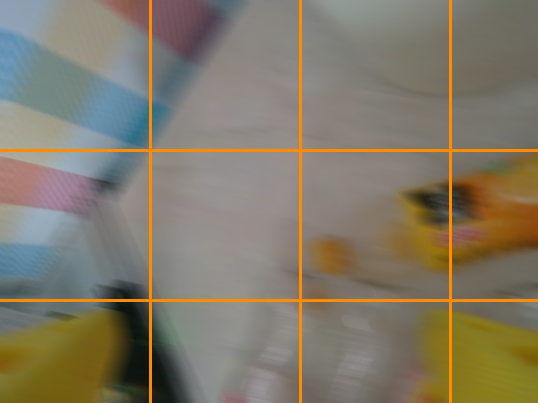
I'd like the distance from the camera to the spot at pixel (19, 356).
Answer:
around 2.8 inches
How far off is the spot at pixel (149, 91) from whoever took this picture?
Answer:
around 20.9 inches
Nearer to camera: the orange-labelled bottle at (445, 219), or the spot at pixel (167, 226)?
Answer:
the orange-labelled bottle at (445, 219)
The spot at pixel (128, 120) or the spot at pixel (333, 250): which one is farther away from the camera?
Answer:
the spot at pixel (128, 120)
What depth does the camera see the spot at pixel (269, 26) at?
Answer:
around 16.0 inches
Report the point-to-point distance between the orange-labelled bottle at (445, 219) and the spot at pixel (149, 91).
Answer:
around 19.0 inches
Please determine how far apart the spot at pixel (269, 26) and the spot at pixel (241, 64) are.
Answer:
around 2.2 inches
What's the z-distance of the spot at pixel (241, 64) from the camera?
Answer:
around 16.6 inches
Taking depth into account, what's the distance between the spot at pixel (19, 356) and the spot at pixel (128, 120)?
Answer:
around 21.0 inches
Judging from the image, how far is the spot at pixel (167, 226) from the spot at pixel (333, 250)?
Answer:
around 10.4 inches
